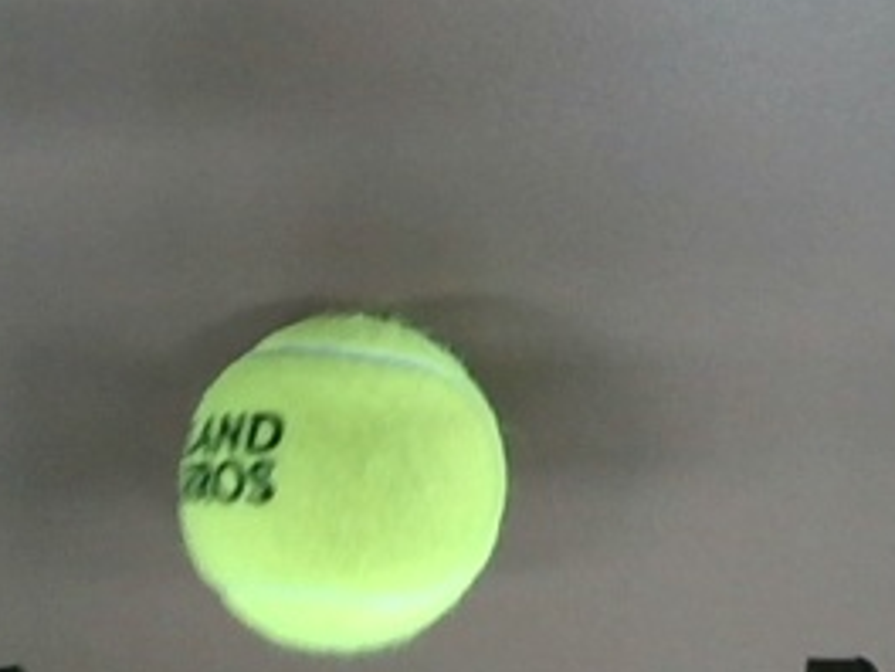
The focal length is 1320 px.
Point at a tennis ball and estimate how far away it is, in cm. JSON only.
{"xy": [344, 459], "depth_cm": 25.2}
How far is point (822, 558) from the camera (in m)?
0.314
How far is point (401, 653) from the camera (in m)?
0.321
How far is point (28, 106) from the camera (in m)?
0.297
